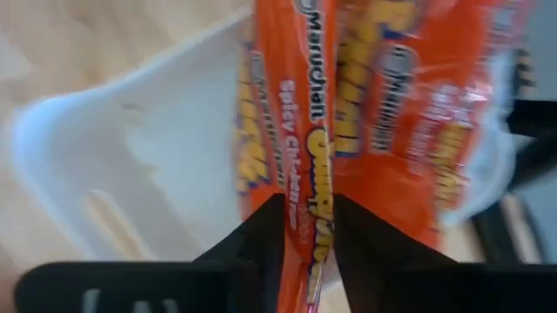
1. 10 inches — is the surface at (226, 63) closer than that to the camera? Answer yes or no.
yes
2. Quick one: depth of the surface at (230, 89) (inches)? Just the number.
7.6
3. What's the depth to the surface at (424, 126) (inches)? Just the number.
4.3
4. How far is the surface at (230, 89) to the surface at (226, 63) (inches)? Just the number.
0.7
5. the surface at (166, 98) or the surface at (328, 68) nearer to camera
surface at (328, 68)
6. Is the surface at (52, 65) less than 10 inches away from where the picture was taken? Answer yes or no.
yes
